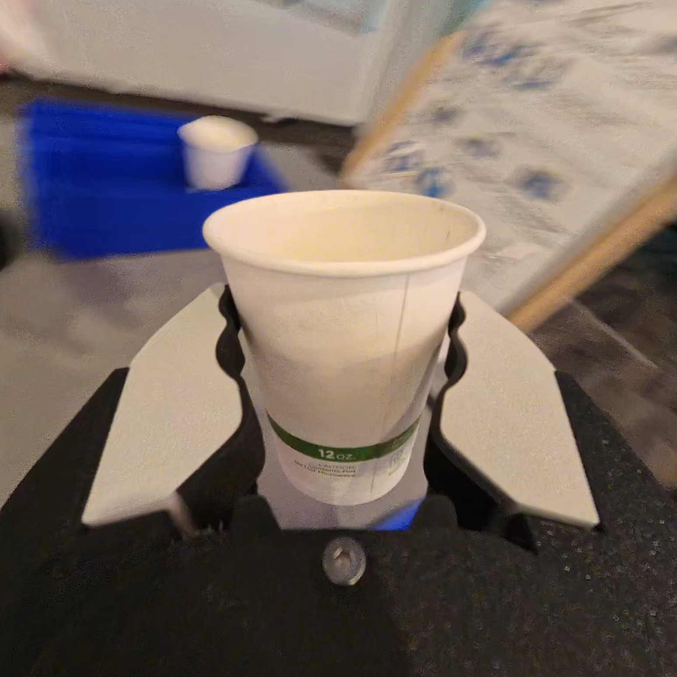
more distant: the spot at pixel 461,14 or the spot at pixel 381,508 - the spot at pixel 461,14
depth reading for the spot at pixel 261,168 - 21.0 inches
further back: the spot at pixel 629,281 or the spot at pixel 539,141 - the spot at pixel 629,281
